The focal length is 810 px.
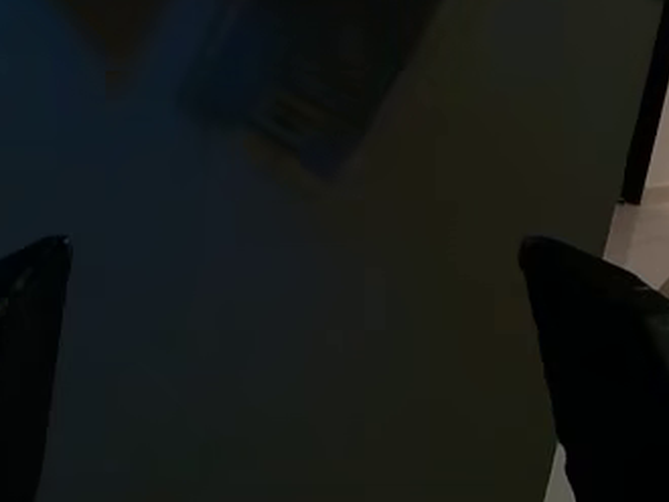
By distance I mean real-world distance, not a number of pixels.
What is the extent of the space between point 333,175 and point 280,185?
22mm

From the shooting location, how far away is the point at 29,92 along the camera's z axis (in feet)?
0.668

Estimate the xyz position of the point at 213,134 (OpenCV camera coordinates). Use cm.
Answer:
(-3.7, -3.6, 24.5)

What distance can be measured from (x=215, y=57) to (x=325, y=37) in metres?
0.040

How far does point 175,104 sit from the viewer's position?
0.762 feet

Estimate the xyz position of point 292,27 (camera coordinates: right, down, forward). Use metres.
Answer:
(-0.013, -0.070, 0.247)

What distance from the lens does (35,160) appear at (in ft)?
0.695

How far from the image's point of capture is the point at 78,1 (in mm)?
201

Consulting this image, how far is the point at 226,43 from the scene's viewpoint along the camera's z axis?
0.234 m

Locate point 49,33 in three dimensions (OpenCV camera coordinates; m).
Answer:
(-0.074, -0.057, 0.201)

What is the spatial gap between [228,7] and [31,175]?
2.94 inches

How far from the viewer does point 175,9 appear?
0.220 metres

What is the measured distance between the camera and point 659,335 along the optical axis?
8.5cm

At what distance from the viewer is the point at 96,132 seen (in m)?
0.220

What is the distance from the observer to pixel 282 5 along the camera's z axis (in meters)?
0.242

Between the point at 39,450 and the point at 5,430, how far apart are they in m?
0.015
